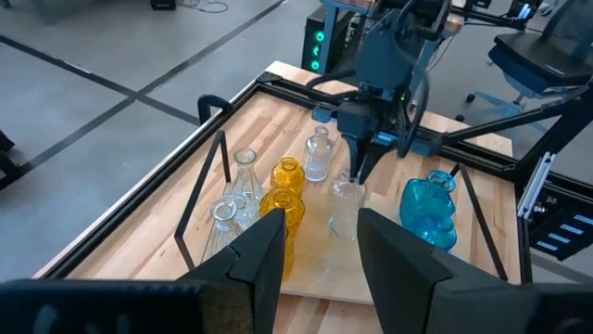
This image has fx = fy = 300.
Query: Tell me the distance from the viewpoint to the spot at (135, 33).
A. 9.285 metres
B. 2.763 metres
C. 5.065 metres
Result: B
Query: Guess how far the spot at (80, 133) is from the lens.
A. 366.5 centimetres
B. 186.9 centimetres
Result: B
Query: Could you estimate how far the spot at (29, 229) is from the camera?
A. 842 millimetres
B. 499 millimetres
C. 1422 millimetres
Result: C
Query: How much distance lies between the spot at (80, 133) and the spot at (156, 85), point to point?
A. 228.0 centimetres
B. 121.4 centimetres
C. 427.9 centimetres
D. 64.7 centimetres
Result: D
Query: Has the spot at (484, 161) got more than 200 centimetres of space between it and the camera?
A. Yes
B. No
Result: B
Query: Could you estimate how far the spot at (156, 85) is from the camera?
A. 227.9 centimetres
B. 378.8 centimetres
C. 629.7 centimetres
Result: A
